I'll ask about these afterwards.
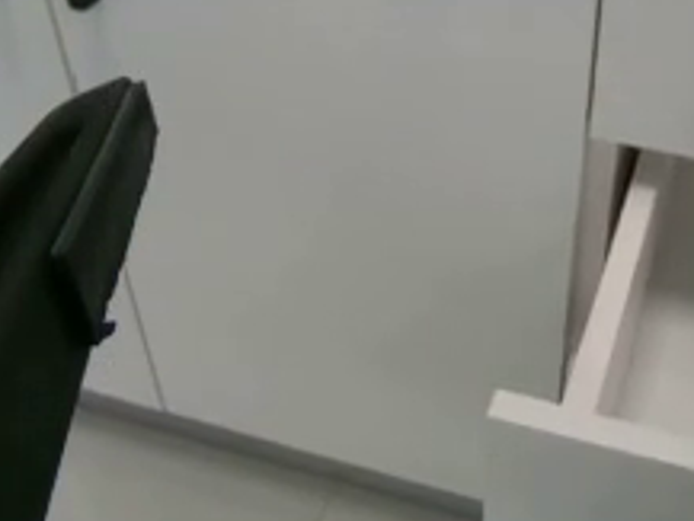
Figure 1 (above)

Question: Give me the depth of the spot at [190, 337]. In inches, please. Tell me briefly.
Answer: Approximately 37.0 inches.

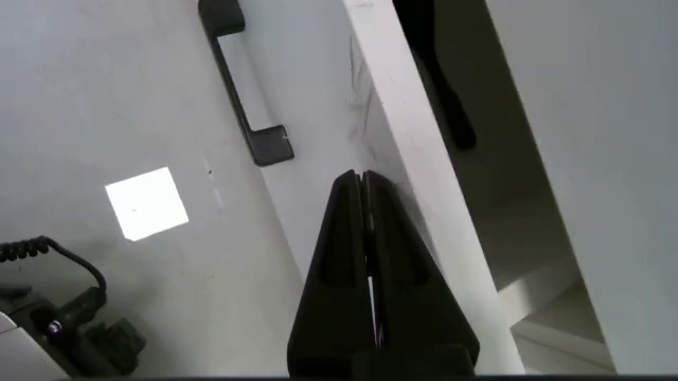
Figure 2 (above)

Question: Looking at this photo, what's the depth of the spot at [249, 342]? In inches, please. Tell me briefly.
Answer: Looks like 22.5 inches.

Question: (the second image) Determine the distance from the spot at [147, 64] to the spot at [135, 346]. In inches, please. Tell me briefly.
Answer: Around 17.0 inches, point to point.

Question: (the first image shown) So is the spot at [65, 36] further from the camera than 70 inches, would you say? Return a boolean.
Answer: False

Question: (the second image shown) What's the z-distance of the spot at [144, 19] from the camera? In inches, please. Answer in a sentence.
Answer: That's 21.4 inches.

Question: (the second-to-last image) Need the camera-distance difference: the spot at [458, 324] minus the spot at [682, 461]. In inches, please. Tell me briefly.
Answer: About 12.5 inches.

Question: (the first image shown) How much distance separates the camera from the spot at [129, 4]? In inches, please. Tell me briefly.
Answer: Roughly 28.3 inches from the viewpoint.

